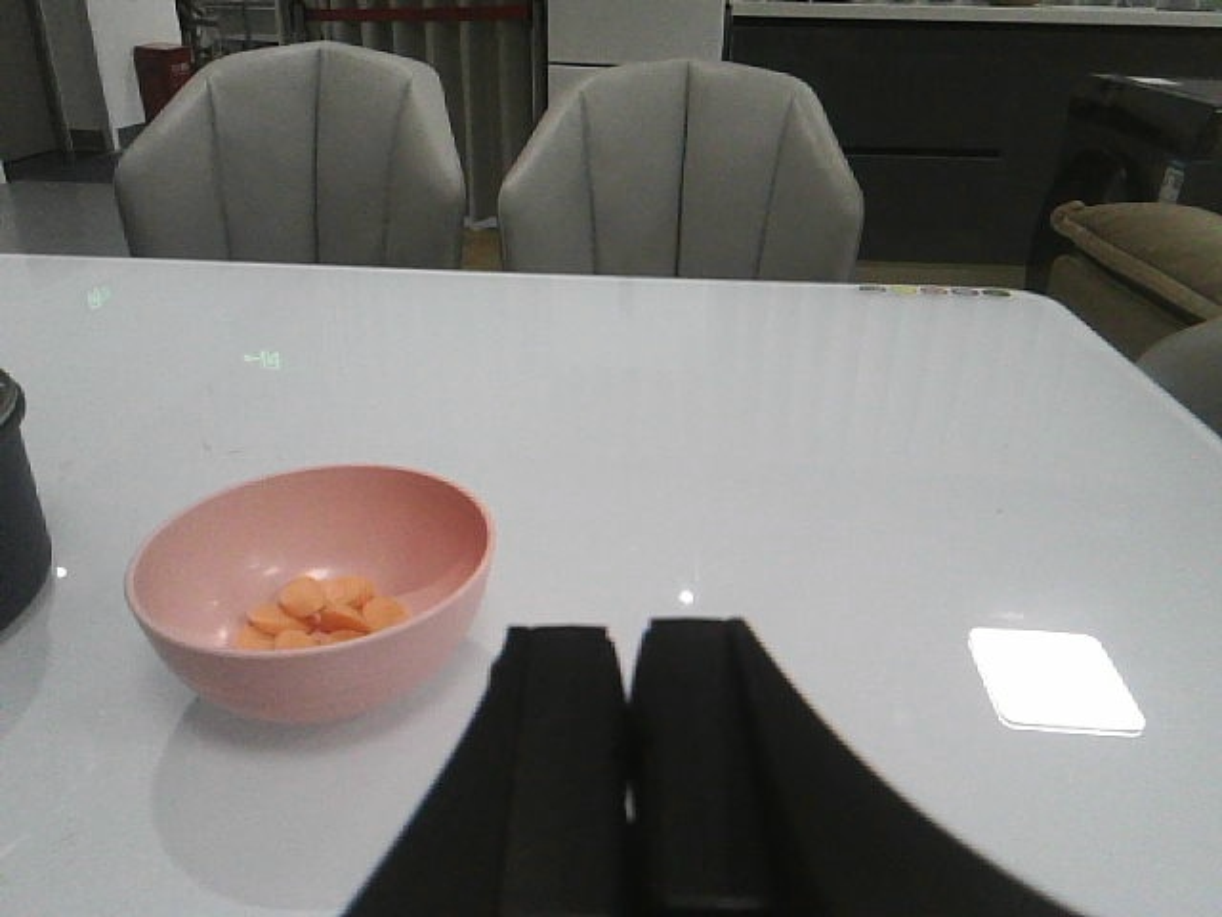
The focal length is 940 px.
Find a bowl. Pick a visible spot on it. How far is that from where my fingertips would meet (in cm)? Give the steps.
Where the fingertips would meet: pixel (629, 694), depth ≈ 11.7 cm
Bowl: pixel (396, 526), depth ≈ 42.1 cm
Forward = object depth - fingertip depth = 42.1 - 11.7 = 30.4 cm
Right of the fingertips ≈ -9.7 cm
Down from the fingertips ≈ 0.8 cm
Straight-line distance = √(forward² + right² + down²) = √(30.4² + (-9.7)² + 0.8²) = 31.9 cm
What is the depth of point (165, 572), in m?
0.35
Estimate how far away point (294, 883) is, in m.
0.29
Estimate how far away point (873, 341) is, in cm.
76.0
